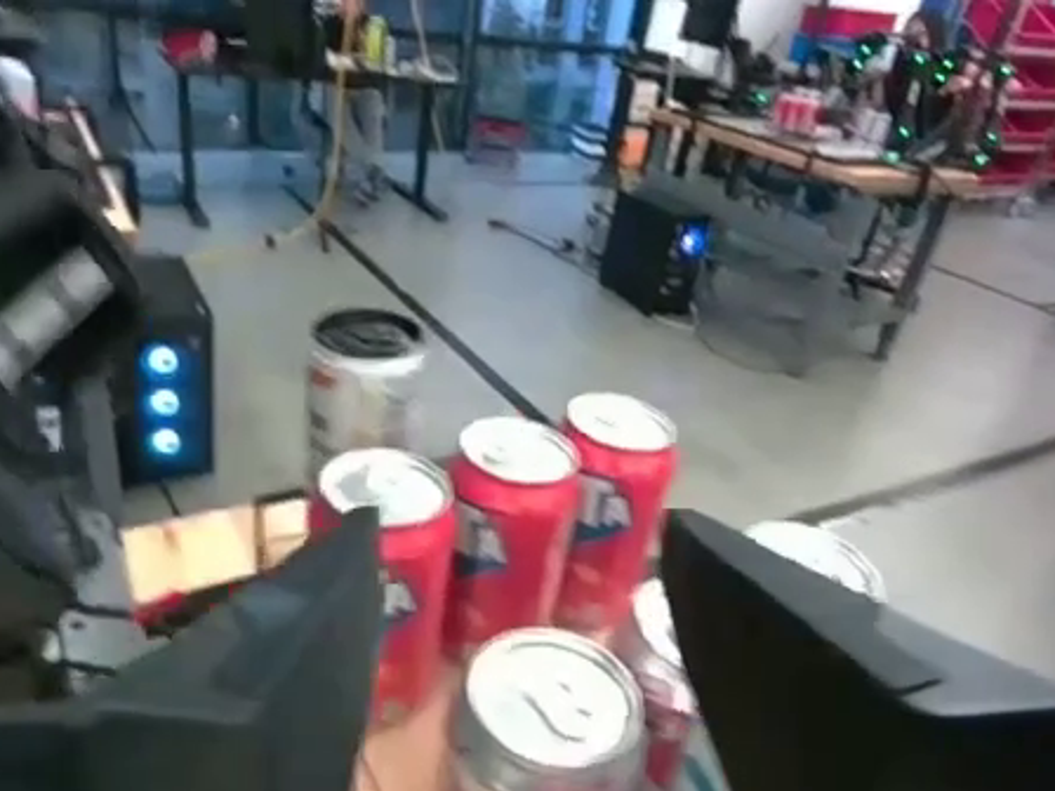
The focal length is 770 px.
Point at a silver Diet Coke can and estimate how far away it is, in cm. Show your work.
Position in the image: (366, 340)
Edge pixels: (309, 394), (415, 401)
Apparent size = sqrt((415 - 309)^2 + (401 - 394)^2) = 106 px
Physical size ≈ 5.0 cm
Distance from the camera = focal length * physical size / apparent size = 770 * 5.0 / 106 = 36.3 cm
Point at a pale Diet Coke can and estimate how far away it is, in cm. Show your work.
Position in the image: (545, 763)
Edge pixels: (453, 738), (641, 738)
Apparent size = 641 - 453 = 188 px
Physical size ≈ 5.7 cm
Distance from the camera = focal length * physical size / apparent size = 770 * 5.7 / 188 = 23.3 cm
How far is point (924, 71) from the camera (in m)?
2.96
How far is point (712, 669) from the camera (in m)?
0.09
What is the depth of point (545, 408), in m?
2.61
